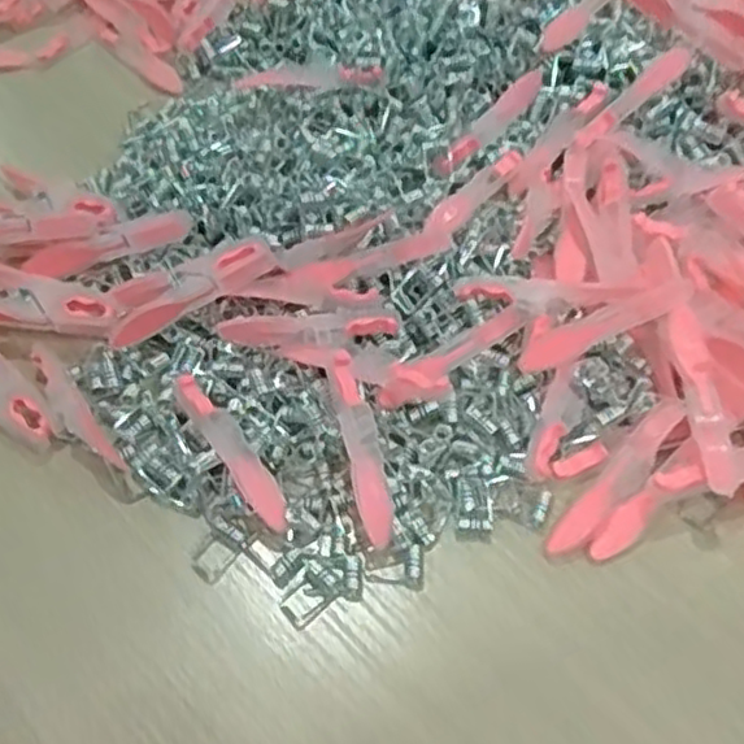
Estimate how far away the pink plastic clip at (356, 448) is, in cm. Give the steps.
Edge pixels: (339, 350), (385, 548)
True size ≈ 8.0 cm
Apparent size = √((385 - 339)² + (548 - 350)²) = 203 px
Focal length ≈ 830 px
Distance = focal length · true size / apparent size = 830 · 8.0 / 203 = 32.7 cm
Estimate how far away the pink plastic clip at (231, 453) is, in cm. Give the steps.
Edge pixels: (178, 377), (287, 530)
True size ≈ 7.6 cm
Apparent size = √((287 - 178)² + (530 - 377)²) = 188 px
Distance = focal length · true size / apparent size = 830 · 7.6 / 188 = 33.6 cm
